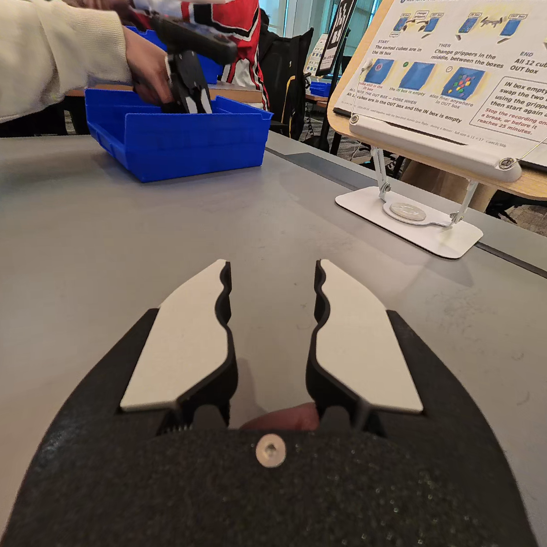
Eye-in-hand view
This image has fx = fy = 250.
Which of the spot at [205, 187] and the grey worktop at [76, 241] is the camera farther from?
the spot at [205, 187]
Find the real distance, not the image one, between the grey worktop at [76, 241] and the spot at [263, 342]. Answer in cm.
around 24.9 centimeters
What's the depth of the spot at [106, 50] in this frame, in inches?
around 14.6 inches
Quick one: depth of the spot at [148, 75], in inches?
around 15.8 inches
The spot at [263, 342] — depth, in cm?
around 21.1 centimeters
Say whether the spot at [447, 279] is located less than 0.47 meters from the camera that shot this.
yes
